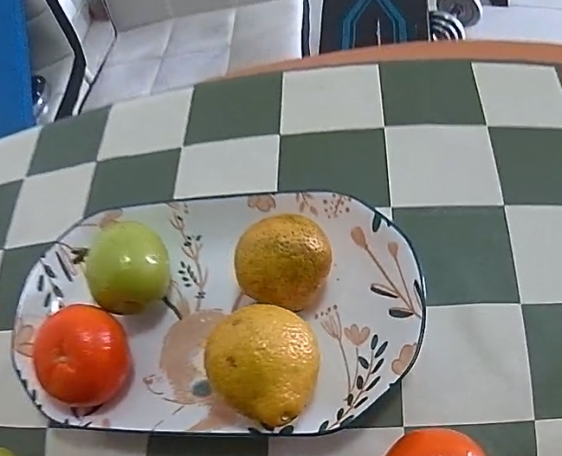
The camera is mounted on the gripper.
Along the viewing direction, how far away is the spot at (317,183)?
38.2 cm
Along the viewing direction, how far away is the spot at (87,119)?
47.4 cm
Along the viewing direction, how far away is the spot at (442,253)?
33.6 cm
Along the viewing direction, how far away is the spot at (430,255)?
33.6 cm
